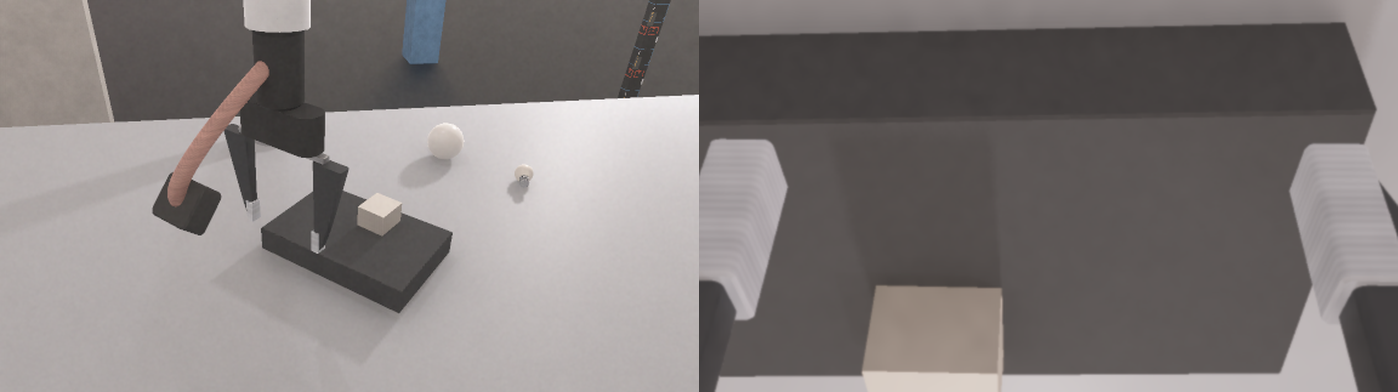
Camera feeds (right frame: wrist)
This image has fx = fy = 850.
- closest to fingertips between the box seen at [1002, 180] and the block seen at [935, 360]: The box
